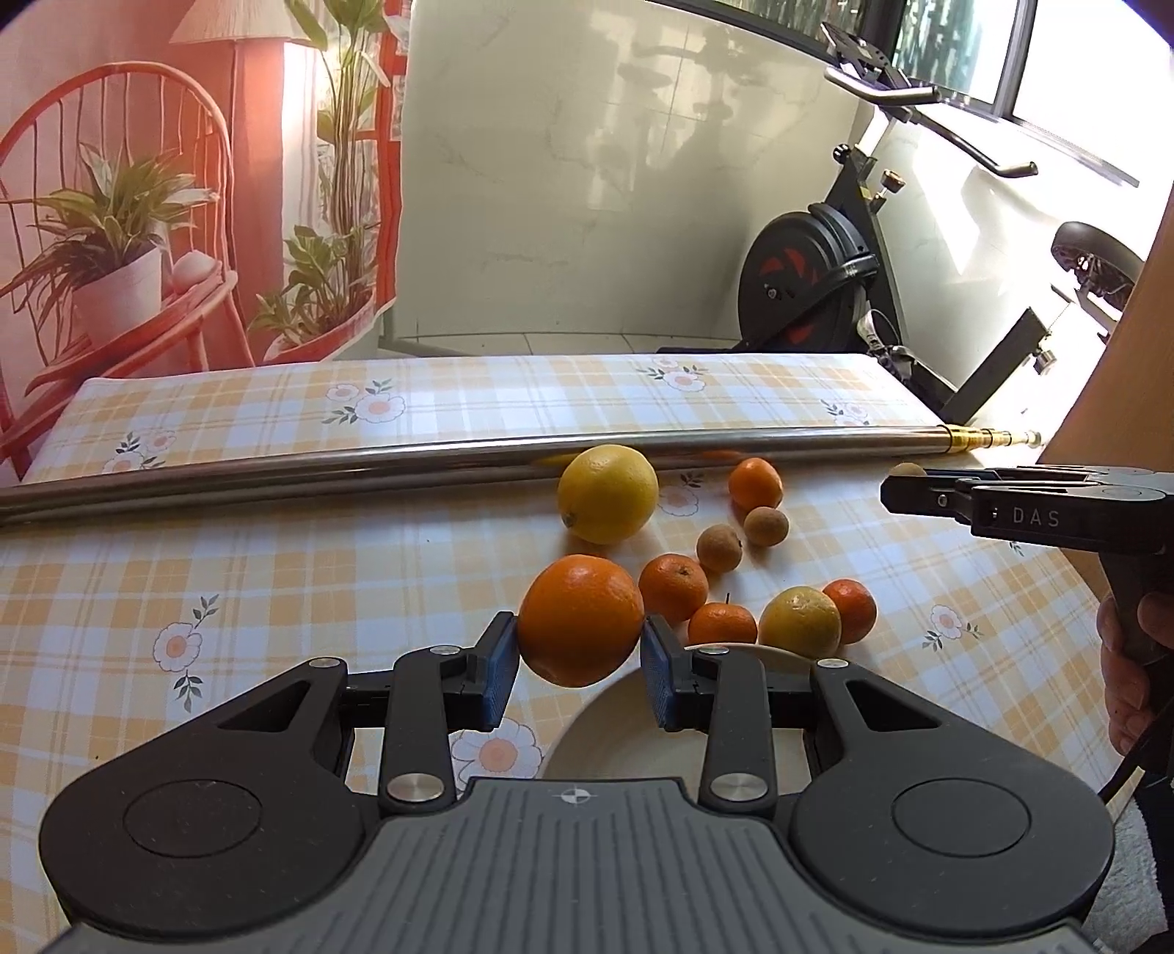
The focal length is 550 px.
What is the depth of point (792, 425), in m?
0.47
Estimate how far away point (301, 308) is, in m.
0.84
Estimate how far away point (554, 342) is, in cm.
150.1
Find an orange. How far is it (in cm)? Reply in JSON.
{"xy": [582, 621], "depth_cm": 13.7}
